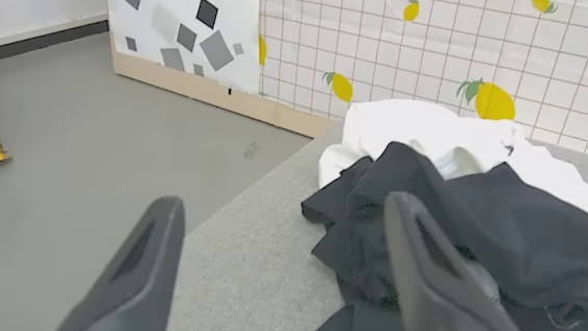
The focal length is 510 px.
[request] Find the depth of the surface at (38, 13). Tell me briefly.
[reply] From the viewpoint of this photo, the surface at (38, 13) is 1683mm away.
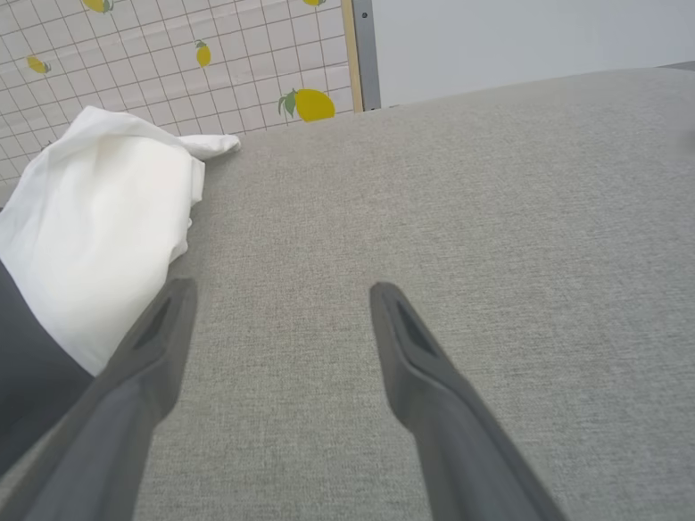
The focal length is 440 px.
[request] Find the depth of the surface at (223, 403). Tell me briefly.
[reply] From the viewpoint of this photo, the surface at (223, 403) is 203mm away.
